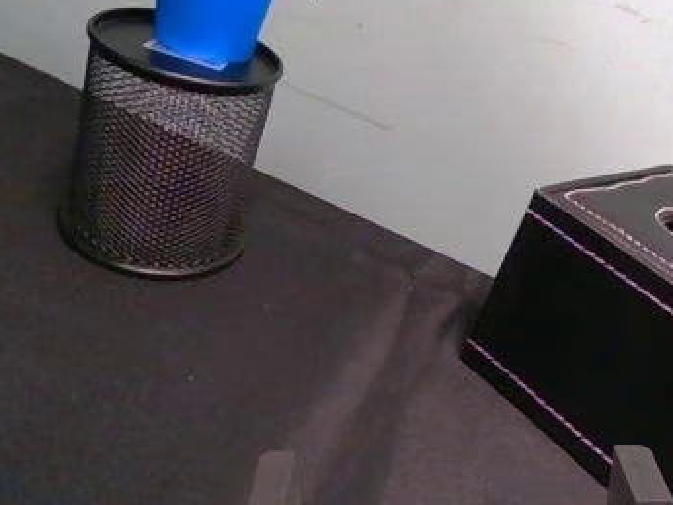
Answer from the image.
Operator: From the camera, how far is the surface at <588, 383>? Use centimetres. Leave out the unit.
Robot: 31.7
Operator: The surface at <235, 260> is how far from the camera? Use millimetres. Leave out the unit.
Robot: 381
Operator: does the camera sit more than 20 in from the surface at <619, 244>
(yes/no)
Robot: No.
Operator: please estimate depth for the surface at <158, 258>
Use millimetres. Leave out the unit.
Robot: 352
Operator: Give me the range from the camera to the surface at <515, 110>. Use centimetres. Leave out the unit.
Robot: 65.4
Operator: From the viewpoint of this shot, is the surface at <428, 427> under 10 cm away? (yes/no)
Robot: No.
